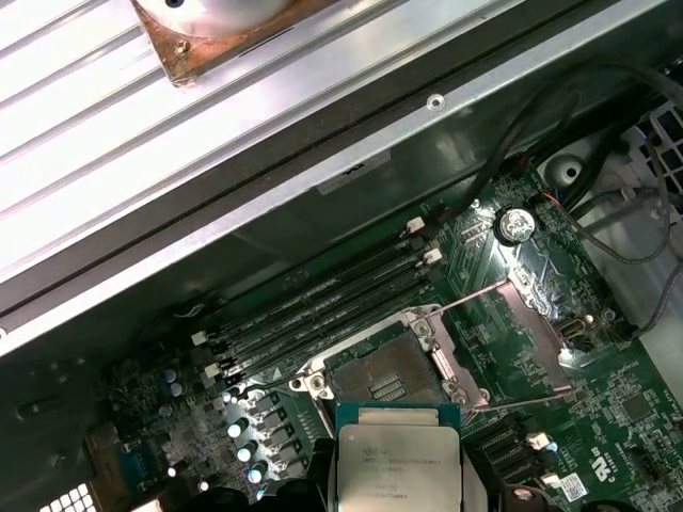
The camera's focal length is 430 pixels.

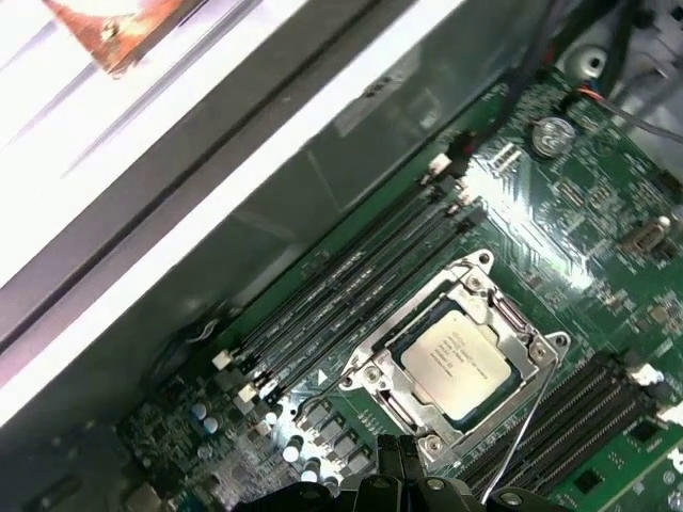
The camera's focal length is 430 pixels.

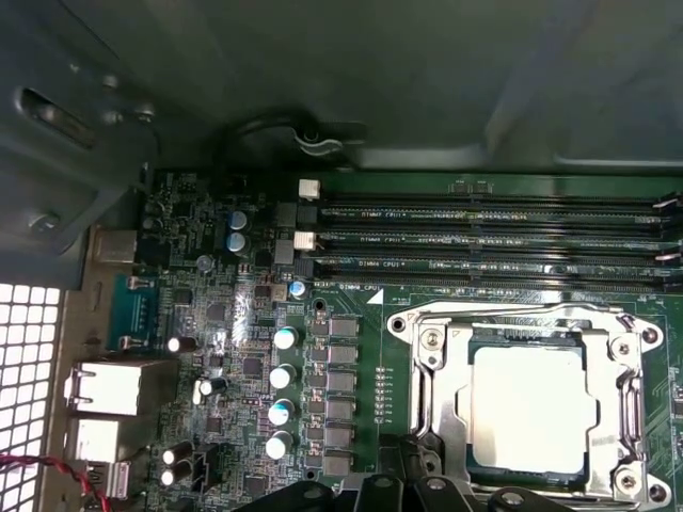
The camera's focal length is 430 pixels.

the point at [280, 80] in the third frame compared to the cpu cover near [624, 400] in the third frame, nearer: The point at [280, 80] in the third frame.
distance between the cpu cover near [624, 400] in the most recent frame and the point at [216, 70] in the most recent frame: 0.175 meters.
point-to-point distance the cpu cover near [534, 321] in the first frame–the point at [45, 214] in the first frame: 0.331 meters.
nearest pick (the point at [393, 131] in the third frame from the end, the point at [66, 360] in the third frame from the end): The point at [393, 131] in the third frame from the end.
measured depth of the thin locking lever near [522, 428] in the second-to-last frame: 0.188 meters.
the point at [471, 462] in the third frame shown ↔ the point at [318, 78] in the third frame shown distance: 0.140 meters.
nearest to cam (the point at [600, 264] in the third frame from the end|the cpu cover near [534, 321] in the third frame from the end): The cpu cover near [534, 321] in the third frame from the end.
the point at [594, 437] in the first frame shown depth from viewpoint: 0.239 meters.
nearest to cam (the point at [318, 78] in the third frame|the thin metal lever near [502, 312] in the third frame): The point at [318, 78] in the third frame.
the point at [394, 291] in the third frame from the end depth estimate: 0.254 meters.
